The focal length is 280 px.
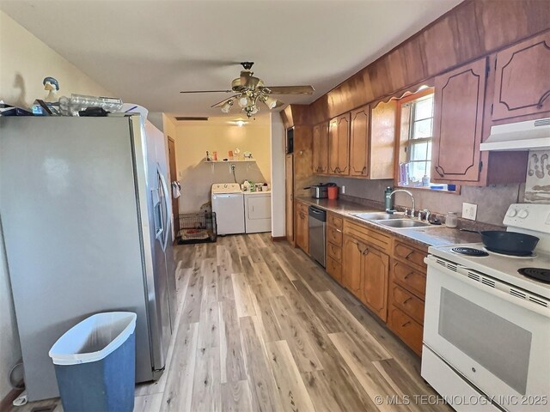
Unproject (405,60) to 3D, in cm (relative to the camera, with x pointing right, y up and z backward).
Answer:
(102, 114, -220)

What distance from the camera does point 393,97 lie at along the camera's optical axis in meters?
2.53

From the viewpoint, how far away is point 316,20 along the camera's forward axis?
1793 millimetres

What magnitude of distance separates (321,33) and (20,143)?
197 cm

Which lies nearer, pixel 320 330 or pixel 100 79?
pixel 320 330

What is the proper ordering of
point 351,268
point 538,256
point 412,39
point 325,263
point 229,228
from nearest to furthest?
point 538,256
point 412,39
point 351,268
point 325,263
point 229,228

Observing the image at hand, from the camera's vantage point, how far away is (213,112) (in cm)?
476

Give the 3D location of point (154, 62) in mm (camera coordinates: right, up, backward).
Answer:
(-1052, 1254, -2443)

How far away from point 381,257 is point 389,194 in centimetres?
91

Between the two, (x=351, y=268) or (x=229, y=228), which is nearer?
(x=351, y=268)

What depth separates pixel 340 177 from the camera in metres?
3.92

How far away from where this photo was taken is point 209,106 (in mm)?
4336

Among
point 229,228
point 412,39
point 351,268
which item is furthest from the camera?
point 229,228

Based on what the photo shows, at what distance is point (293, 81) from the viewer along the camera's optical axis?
3135 mm

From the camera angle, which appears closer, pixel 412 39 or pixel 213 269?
pixel 412 39

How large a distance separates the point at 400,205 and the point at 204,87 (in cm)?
259

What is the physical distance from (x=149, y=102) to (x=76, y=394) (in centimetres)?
365

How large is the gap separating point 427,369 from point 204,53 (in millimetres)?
2766

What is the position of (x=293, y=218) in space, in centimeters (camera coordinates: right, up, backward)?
(32, -21, -479)

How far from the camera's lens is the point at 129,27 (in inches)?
71.6

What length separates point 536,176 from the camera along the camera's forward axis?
5.42ft

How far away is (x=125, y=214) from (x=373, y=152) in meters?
2.38

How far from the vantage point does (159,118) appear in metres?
4.79
